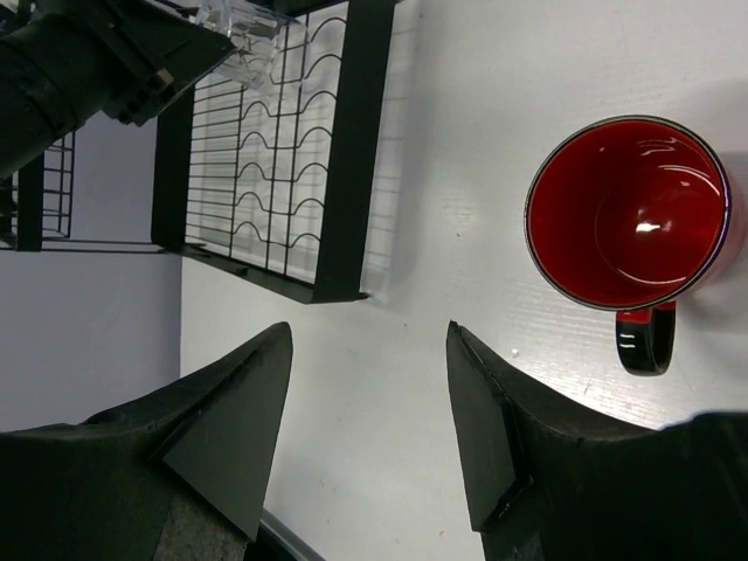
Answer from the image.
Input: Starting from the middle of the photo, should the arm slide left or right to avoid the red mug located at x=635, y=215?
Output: Left
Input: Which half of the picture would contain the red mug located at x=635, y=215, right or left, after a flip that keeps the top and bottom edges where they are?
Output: Left
